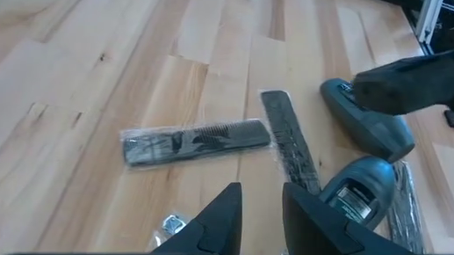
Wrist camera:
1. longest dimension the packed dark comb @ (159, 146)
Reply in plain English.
The physical length of the packed dark comb @ (159, 146) comes to roughly 12.9 cm.
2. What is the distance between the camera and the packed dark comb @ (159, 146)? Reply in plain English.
The depth of the packed dark comb @ (159, 146) is 23.5 cm.
